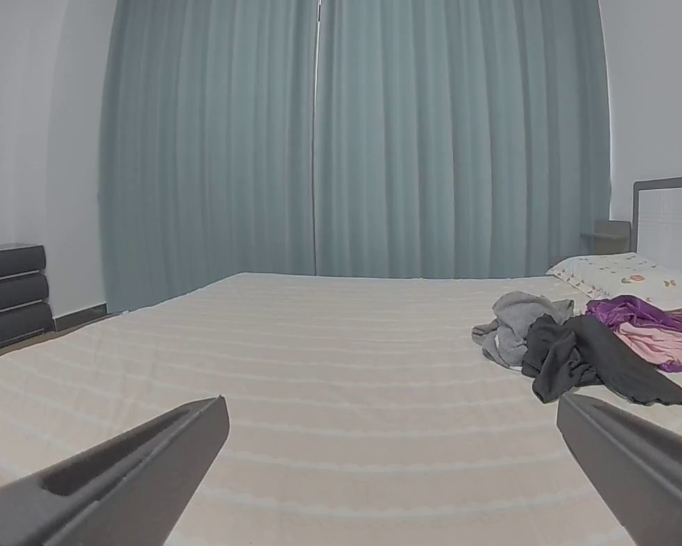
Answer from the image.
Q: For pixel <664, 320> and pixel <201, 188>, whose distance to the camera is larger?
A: pixel <201, 188>
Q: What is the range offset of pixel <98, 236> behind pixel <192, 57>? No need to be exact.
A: about 0.4 m
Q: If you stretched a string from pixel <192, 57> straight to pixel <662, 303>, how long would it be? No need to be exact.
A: about 2.7 m
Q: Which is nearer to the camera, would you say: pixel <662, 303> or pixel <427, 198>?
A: pixel <662, 303>
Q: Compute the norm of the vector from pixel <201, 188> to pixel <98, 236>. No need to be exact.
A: about 1.0 m
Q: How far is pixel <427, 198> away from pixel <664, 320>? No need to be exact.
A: about 1.4 m
